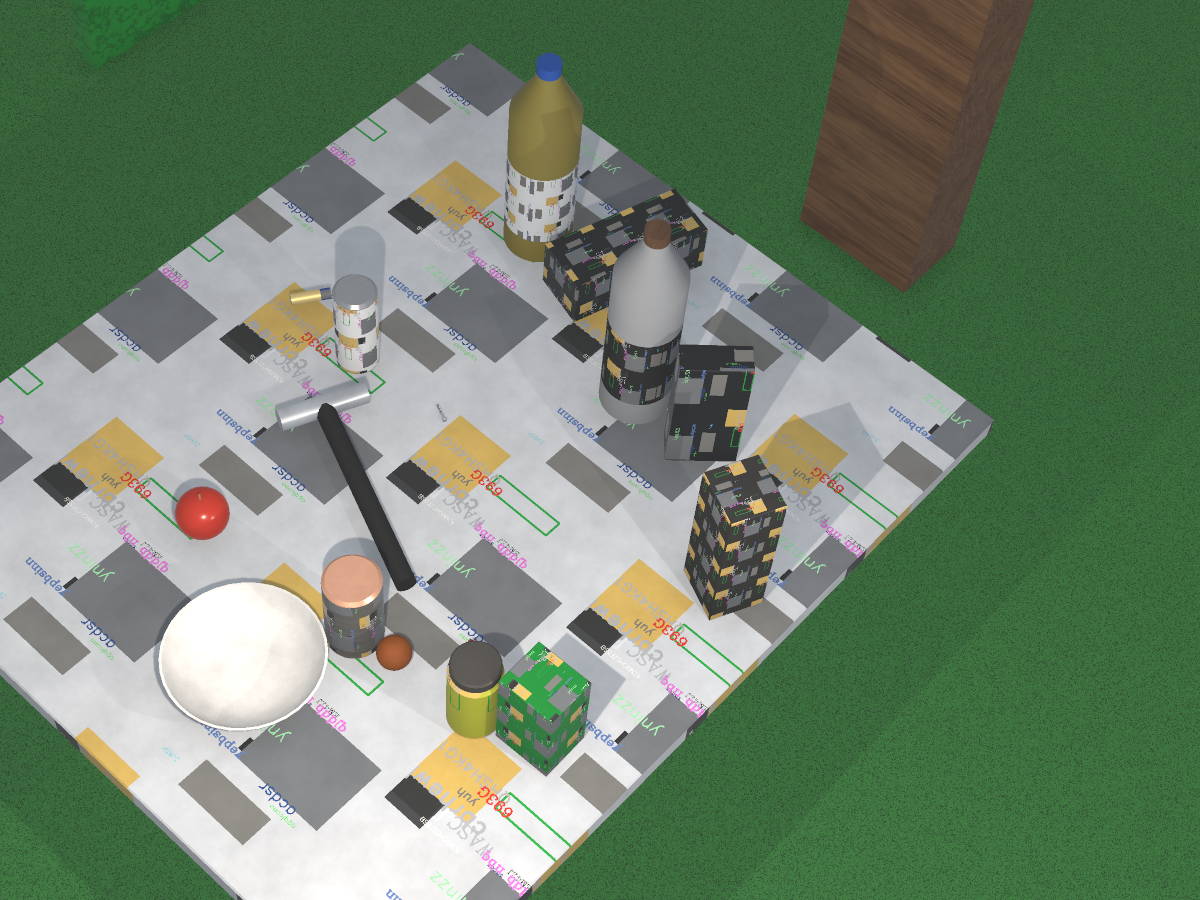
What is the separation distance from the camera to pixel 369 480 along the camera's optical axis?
2.44 metres

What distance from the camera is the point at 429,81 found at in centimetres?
280.1

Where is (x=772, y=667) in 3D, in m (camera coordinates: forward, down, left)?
(3.389, 0.353, -0.280)

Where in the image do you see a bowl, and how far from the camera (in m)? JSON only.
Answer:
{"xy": [243, 656], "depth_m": 2.297}

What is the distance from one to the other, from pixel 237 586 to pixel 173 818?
265mm

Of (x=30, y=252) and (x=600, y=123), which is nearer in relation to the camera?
(x=30, y=252)

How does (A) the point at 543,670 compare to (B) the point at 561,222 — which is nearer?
(A) the point at 543,670

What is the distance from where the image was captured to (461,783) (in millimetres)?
2234

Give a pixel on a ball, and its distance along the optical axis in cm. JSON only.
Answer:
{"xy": [394, 652], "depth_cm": 227.5}

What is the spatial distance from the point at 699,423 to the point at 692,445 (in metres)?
0.05

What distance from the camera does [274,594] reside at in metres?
2.31

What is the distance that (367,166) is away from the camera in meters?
2.71

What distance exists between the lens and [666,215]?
2.60m

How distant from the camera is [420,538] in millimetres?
2401

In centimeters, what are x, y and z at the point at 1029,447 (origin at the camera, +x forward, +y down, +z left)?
(366.8, -0.4, -75.5)

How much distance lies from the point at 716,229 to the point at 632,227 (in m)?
0.15

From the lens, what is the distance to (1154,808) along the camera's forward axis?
10.809ft

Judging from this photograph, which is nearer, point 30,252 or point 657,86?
point 30,252

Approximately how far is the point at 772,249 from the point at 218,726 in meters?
1.94
